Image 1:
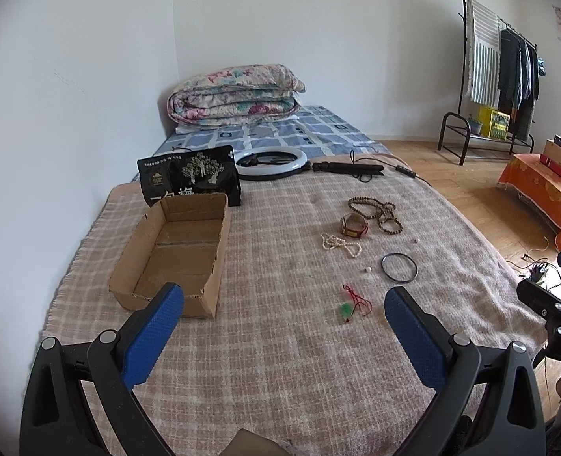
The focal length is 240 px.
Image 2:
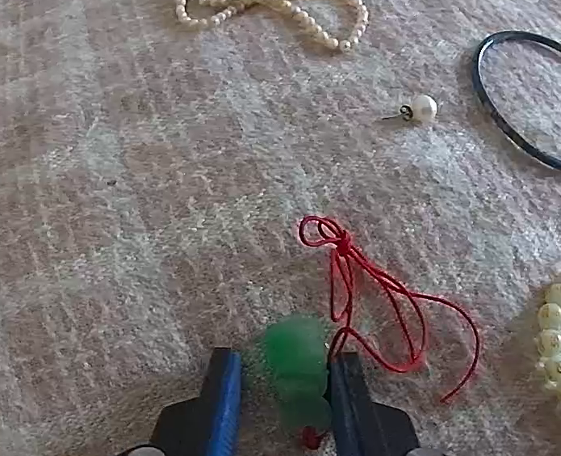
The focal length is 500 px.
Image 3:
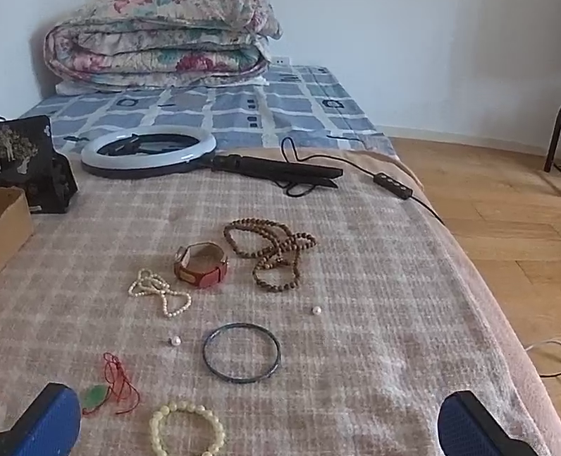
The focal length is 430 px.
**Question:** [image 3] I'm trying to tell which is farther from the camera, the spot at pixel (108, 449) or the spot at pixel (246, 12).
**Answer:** spot at pixel (246, 12)

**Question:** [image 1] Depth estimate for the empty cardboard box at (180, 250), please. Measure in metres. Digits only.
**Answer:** 0.44

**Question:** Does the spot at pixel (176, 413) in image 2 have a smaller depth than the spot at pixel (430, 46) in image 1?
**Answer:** Yes

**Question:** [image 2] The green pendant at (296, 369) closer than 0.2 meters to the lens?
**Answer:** Yes

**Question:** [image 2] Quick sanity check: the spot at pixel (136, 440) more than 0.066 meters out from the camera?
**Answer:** Yes

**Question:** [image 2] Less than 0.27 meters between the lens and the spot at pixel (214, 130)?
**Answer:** Yes

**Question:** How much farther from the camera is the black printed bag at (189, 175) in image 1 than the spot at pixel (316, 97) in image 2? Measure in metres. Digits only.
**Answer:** 0.36

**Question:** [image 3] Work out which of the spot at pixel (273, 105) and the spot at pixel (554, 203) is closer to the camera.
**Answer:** spot at pixel (273, 105)

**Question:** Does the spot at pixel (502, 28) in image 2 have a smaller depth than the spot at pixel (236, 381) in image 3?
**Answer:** Yes

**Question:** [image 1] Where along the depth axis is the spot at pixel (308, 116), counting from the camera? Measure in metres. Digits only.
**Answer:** 1.34

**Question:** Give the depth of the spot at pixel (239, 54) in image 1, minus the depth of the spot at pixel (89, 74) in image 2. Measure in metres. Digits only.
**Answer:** 1.19

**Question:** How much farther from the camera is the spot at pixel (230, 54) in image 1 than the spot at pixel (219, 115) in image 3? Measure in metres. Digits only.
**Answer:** 0.29

